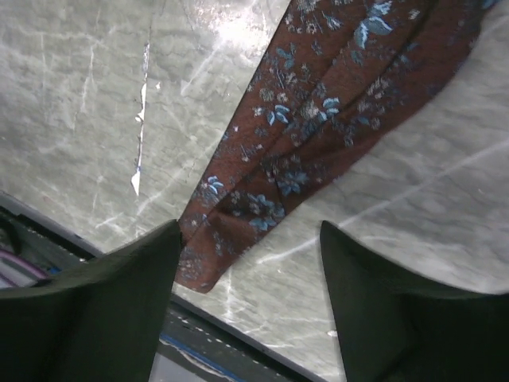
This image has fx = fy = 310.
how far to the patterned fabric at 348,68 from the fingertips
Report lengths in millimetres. 81 millimetres.
